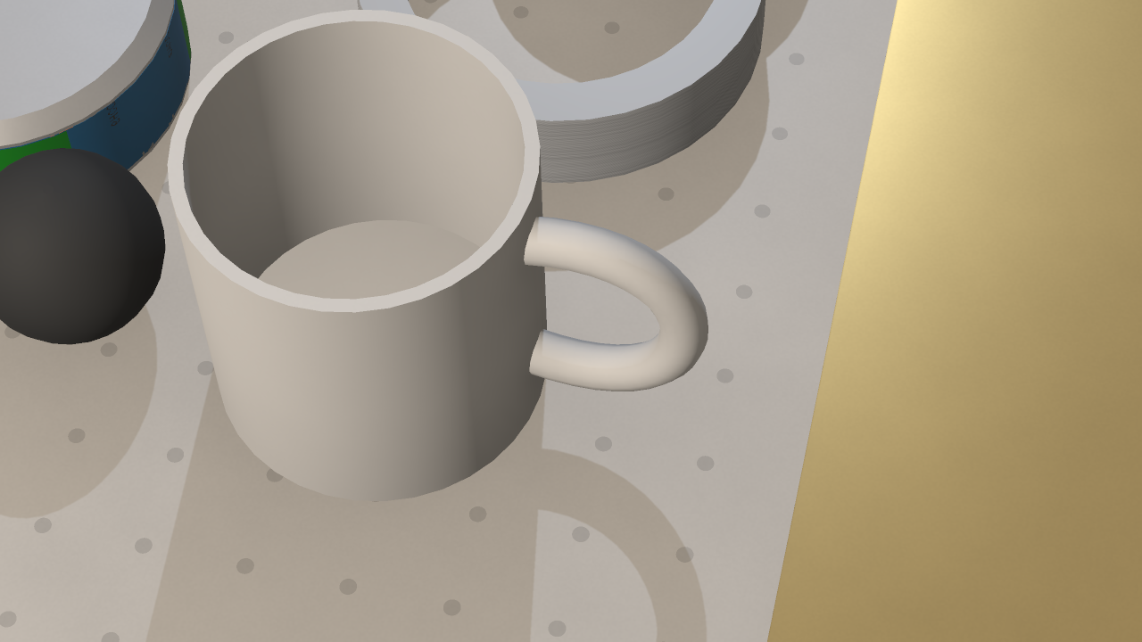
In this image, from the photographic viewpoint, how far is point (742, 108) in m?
0.605

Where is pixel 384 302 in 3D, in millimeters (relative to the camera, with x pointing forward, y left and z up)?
(487, 35, 3)

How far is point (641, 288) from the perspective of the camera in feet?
1.660

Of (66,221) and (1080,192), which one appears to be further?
(1080,192)

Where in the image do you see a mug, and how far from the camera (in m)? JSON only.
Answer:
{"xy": [381, 209], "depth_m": 0.581}

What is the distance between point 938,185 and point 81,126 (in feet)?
0.640

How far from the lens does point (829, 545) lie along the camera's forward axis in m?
0.544

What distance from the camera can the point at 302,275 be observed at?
577 mm

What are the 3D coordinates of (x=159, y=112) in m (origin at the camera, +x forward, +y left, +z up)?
(0.591, 0.095, 0.048)

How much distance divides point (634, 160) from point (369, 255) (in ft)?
0.214

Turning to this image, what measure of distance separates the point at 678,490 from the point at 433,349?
7.5cm

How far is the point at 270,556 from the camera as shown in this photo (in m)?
0.544

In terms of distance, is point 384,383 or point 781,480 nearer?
point 384,383

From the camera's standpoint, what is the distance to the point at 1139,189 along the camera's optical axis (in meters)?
0.592

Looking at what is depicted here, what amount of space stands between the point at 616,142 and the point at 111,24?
117 mm

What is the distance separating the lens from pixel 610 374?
1.769ft

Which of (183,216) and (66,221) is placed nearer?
(183,216)

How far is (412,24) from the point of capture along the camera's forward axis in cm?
52.3
